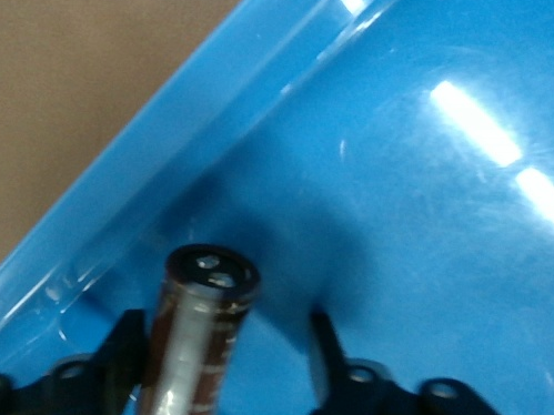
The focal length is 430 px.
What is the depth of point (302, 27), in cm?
9.3
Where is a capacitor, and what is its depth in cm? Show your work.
Location: (210, 284)
Edges: (149, 335), (230, 353)
Span in pixels = √((230 - 149)² + (353 - 335)²) = 83 px
Physical span ≈ 2.5 cm
Distance = focal length · physical span / span in pixels = 430 · 2.5 / 83 = 13.0 cm
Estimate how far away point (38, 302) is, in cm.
13.3
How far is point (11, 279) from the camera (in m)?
0.122
